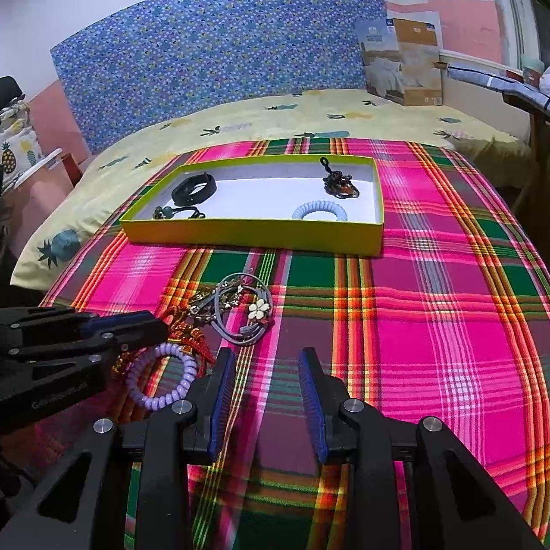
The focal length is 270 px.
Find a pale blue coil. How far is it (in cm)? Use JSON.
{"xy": [306, 209], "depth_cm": 25.9}
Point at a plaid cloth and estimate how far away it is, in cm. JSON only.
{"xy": [452, 327], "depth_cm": 15.4}
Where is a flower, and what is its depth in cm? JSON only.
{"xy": [258, 310], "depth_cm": 17.8}
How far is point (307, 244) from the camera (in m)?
0.22
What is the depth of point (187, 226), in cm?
24.1
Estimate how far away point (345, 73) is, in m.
1.14
